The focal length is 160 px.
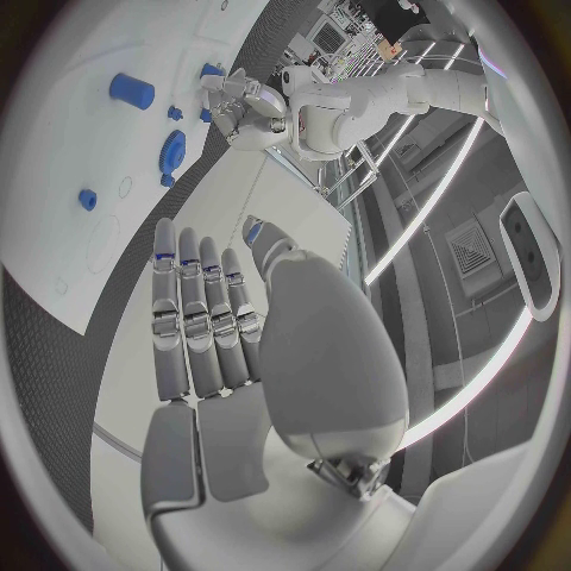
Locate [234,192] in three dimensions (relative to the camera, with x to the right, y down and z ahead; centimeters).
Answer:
(-36.0, -61.4, 119.7)

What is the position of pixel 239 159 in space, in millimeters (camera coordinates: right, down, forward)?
(-321, -824, 1134)

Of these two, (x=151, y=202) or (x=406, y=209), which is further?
(x=406, y=209)

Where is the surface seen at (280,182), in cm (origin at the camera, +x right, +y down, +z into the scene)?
(0.8, -66.7, 119.1)

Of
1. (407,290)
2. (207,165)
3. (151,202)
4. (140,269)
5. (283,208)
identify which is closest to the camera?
(151,202)

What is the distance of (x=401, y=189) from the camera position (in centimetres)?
205.7

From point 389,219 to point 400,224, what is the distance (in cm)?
22.0

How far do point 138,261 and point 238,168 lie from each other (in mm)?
1144

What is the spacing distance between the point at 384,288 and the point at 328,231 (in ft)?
4.60

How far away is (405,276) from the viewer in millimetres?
1798

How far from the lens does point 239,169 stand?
1.16 metres

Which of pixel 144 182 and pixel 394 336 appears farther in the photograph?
pixel 394 336

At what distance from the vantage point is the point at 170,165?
0.673 feet

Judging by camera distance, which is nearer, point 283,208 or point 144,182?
point 144,182

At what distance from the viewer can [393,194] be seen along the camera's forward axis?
219.4 cm

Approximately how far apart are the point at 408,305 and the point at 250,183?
218.3 centimetres

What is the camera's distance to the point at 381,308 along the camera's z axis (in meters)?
2.00

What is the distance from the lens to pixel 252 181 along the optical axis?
122.9 cm

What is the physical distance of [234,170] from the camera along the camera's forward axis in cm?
114.5

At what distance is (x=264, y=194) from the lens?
4.040 ft

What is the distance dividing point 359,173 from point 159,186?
3.77m

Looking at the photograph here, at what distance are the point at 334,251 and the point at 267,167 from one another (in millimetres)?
819

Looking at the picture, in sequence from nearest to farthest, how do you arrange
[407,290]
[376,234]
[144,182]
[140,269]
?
[144,182]
[140,269]
[407,290]
[376,234]
